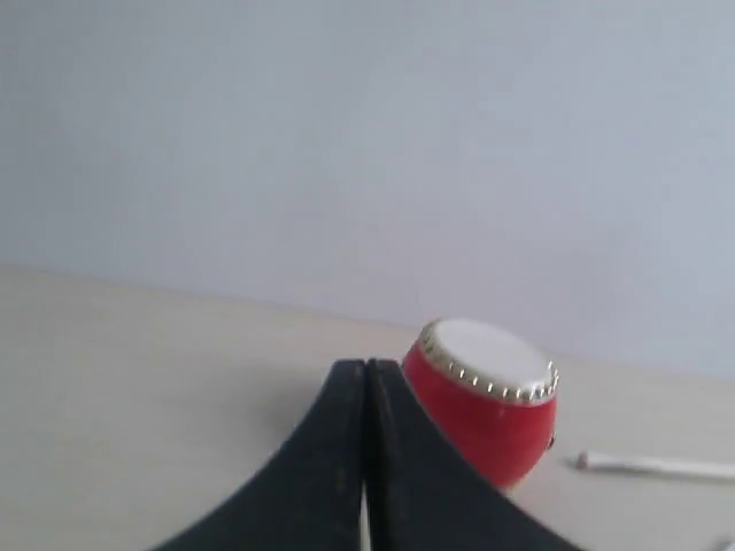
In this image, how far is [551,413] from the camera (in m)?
0.479

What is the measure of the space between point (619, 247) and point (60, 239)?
697mm

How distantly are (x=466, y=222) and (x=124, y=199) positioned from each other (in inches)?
16.05

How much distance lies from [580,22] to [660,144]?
192 mm

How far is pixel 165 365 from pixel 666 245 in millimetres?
649

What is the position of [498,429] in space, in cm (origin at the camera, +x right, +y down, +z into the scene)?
(10.6, 14.3, 45.0)

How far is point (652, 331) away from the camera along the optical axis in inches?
32.32

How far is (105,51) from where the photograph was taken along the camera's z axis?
1.907 feet

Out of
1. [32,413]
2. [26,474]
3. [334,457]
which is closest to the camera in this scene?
[334,457]

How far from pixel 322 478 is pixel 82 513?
1.236 feet

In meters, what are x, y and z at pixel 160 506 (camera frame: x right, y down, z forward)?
(-0.141, 0.177, 0.393)

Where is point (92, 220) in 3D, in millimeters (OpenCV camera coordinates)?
(-310, -33, 649)

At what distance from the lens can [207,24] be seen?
583 mm

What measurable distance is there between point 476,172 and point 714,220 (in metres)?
0.345

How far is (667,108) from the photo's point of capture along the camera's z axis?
2.269 ft

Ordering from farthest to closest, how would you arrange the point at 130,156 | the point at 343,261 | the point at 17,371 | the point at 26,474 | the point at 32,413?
the point at 343,261 → the point at 130,156 → the point at 17,371 → the point at 32,413 → the point at 26,474

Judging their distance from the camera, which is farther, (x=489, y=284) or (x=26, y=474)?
(x=489, y=284)

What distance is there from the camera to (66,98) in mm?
594

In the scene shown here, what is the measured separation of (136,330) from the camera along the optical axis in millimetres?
599

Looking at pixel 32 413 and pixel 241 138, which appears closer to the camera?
pixel 32 413

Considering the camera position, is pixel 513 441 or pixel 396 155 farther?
pixel 396 155

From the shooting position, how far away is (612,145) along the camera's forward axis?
0.702 metres

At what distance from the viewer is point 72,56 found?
0.579 metres
